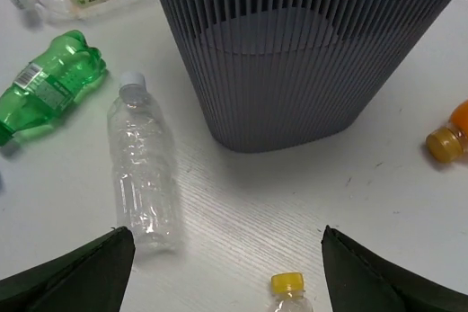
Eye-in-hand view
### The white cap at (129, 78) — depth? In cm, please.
40.7cm.

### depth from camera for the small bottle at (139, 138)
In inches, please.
Around 16.6in.

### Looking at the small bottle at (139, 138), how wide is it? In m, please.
0.070m

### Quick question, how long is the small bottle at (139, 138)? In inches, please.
Roughly 8.2in.

